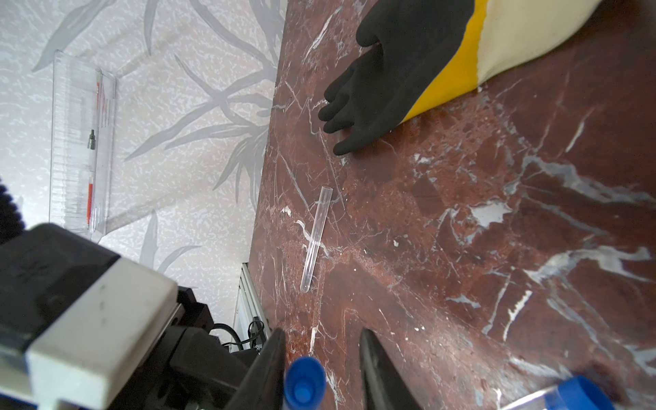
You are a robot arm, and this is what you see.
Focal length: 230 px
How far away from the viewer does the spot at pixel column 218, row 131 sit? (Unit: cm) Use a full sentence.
Looking through the camera, the spot at pixel column 218, row 131 is about 60.0cm away.

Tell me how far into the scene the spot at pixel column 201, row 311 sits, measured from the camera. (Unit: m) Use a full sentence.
In camera coordinates, the spot at pixel column 201, row 311 has a depth of 0.163m.

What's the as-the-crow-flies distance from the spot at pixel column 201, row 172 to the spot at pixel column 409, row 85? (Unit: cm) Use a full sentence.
Taking depth into account, the spot at pixel column 201, row 172 and the spot at pixel column 409, row 85 are 57.7cm apart.

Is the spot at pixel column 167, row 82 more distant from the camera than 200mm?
yes

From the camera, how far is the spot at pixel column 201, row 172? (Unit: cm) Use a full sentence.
The distance between the lens and the spot at pixel column 201, row 172 is 60.8cm.

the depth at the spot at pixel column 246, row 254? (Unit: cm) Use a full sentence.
Relative to the camera, the spot at pixel column 246, row 254 sits at a depth of 72.0cm.

